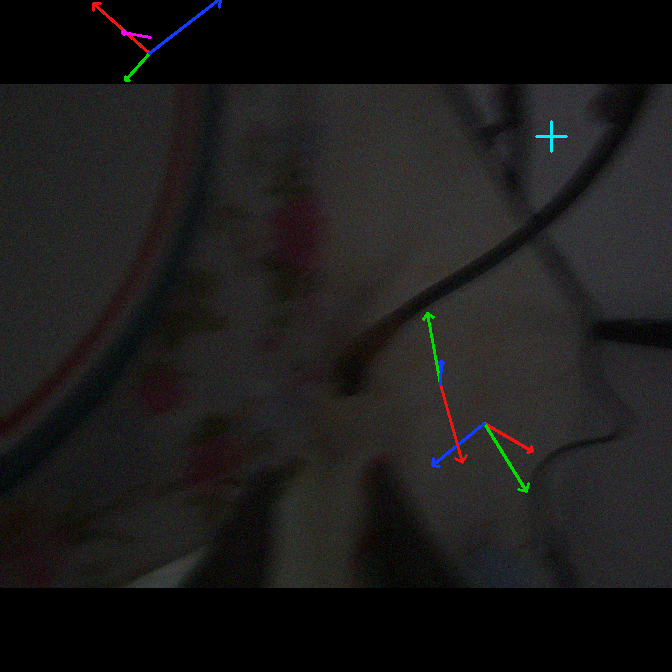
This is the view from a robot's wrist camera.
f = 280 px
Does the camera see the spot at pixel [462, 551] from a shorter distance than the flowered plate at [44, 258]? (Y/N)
N
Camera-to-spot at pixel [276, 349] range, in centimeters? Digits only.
10.5
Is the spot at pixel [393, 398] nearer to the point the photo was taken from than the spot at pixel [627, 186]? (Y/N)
Y
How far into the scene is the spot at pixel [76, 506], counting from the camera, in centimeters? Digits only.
7.3
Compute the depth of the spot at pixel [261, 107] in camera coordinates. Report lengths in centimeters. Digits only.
8.9
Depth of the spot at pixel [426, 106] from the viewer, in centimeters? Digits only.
15.1
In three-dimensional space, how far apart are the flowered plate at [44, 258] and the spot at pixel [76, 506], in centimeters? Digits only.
6.2
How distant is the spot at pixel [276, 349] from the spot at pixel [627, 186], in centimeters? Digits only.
36.9
